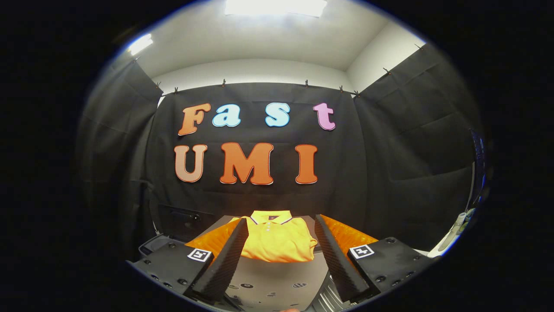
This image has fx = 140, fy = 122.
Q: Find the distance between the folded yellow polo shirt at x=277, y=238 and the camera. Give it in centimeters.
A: It's 33.4 centimeters away.
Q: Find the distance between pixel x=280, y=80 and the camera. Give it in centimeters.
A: It's 143.7 centimeters away.
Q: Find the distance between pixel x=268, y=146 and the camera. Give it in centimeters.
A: It's 101.5 centimeters away.
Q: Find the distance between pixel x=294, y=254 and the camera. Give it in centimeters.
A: It's 26.6 centimeters away.
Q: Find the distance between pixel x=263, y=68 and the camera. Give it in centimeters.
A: It's 143.5 centimeters away.
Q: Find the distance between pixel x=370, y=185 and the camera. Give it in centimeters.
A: It's 99.4 centimeters away.
